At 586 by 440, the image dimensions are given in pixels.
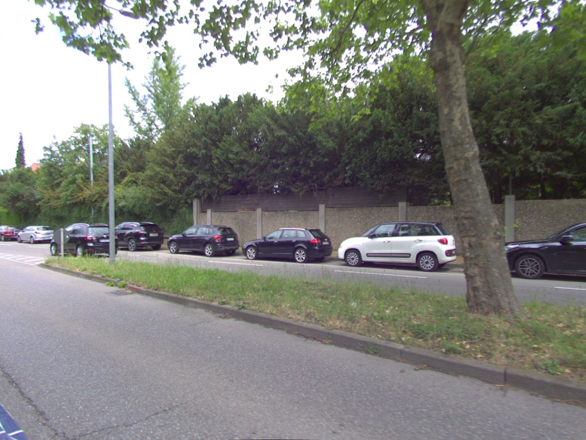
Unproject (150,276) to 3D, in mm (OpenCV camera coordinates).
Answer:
(-3569, 1367, 8993)

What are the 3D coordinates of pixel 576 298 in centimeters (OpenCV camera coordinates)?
(444, 119, 595)

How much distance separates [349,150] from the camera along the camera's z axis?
16.7 meters

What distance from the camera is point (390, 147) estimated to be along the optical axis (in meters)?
15.6

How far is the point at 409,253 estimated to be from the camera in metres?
12.5

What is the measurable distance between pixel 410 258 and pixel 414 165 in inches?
201

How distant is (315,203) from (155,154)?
11.3 meters

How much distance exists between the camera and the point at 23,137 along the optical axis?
44.6 meters

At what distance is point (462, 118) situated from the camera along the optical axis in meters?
4.73

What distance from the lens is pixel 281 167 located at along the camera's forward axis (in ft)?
70.4

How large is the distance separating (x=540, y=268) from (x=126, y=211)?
25.2 metres

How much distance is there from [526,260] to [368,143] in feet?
27.3

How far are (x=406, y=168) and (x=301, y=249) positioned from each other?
5721 mm

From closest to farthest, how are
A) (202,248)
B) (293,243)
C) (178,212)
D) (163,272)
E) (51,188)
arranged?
(163,272) → (293,243) → (202,248) → (178,212) → (51,188)

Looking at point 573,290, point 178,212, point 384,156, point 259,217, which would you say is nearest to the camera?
point 573,290

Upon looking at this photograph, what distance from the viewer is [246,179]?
20791 mm

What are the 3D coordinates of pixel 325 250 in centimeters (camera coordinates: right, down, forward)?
(132, 119, 1491)

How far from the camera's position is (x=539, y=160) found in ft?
44.5

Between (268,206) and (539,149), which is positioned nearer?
(539,149)

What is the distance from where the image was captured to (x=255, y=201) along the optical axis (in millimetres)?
21330

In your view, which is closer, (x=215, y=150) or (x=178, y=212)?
(x=215, y=150)

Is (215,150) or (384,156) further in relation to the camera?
(215,150)

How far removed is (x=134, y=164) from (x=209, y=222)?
9.41 meters
